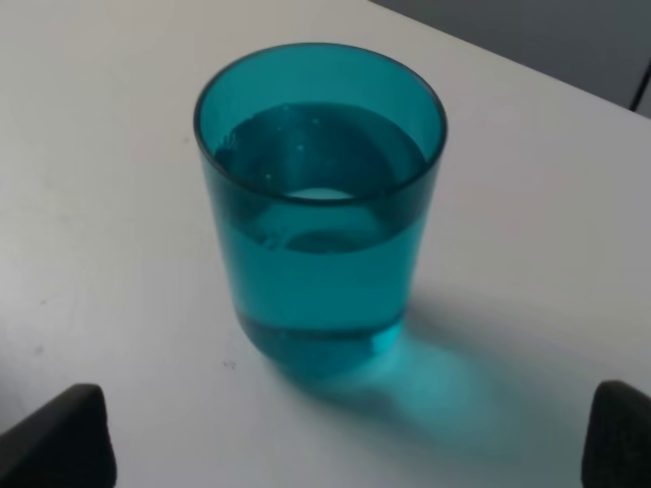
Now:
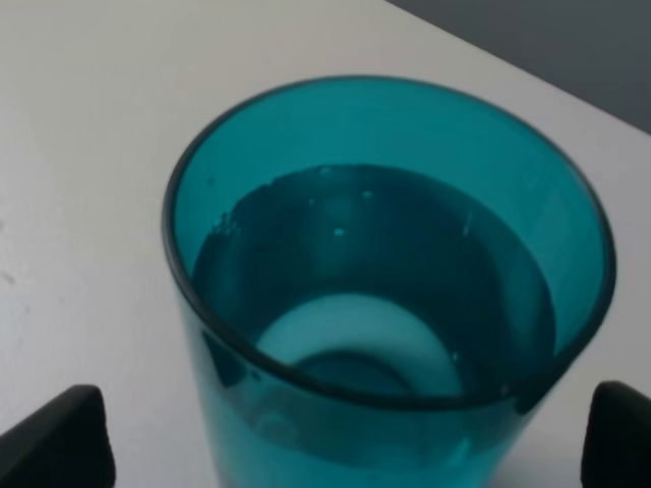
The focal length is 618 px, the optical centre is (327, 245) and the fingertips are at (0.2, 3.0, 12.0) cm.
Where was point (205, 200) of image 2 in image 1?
[214, 127]
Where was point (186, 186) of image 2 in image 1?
[203, 116]
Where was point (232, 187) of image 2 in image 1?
[229, 120]
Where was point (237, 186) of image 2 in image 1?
[232, 119]
